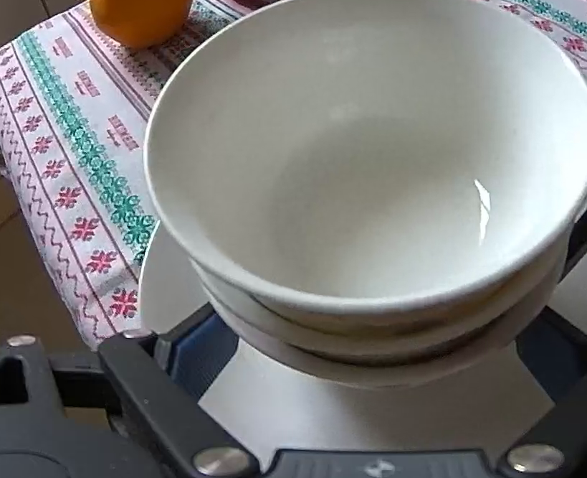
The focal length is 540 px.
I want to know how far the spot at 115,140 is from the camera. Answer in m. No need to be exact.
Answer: 0.30 m
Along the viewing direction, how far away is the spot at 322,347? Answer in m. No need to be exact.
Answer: 0.10 m
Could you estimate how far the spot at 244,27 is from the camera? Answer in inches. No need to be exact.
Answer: 6 in
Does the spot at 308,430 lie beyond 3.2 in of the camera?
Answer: yep
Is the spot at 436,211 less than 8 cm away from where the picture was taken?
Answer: nope
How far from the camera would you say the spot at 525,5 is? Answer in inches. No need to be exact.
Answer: 13 in
